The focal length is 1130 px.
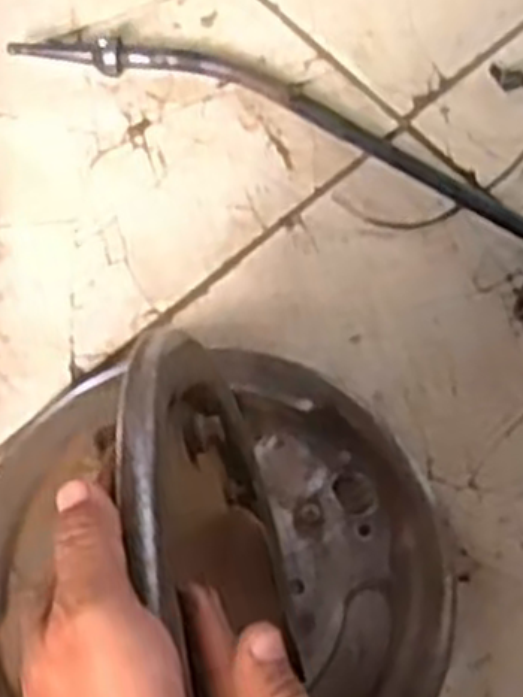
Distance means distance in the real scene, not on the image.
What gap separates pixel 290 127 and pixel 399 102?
0.086 meters

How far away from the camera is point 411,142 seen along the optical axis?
2.724ft

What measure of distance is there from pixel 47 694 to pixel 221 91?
57.8cm

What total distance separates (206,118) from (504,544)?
37.9cm

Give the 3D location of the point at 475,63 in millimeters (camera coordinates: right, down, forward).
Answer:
(165, -220, 850)

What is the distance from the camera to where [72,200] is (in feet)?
2.737

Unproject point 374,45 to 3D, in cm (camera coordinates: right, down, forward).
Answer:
(8.8, -23.6, 86.1)

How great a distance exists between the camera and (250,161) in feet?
2.739

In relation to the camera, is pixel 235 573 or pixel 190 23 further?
pixel 190 23

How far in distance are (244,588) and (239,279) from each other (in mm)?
341

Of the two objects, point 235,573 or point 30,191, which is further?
point 30,191

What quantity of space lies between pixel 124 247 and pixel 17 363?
11.2cm

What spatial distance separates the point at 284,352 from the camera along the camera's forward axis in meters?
0.779

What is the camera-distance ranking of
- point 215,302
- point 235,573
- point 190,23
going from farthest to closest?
point 190,23 > point 215,302 > point 235,573

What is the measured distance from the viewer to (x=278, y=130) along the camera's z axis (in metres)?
0.843

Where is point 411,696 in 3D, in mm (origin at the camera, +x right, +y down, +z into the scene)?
(87, 200, 668)

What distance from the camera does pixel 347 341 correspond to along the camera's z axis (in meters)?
0.782

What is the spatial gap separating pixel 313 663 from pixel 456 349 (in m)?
0.232

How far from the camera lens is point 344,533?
0.714 m

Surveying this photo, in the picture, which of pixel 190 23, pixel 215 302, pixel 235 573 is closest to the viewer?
pixel 235 573

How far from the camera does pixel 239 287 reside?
2.627ft
